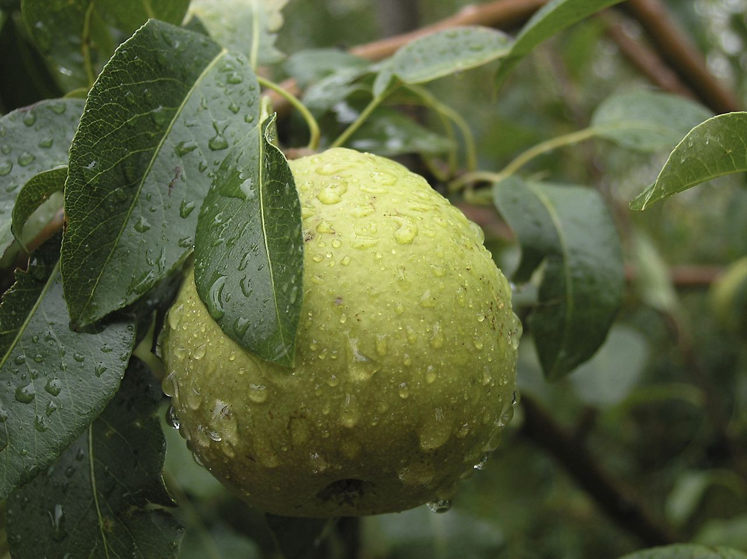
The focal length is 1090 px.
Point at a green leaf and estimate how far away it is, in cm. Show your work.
Location: (147, 163)
Opposite edges: (82, 322), (201, 35)
Apparent size = sqrt((201 - 82)^2 + (322 - 35)^2) = 311 px
True size: about 6.3 cm
Distance from the camera = focal length * true size / apparent size = 1090 * 6.3 / 311 = 22.1 cm
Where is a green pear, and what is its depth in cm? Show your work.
Location: (356, 354)
Opposite edges: (252, 503), (461, 213)
Apparent size = sqrt((461 - 252)^2 + (503 - 213)^2) = 357 px
True size: about 7.0 cm
Distance from the camera = focal length * true size / apparent size = 1090 * 7.0 / 357 = 21.4 cm
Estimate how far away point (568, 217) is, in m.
0.283
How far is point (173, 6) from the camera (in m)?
0.257
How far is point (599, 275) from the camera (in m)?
0.276
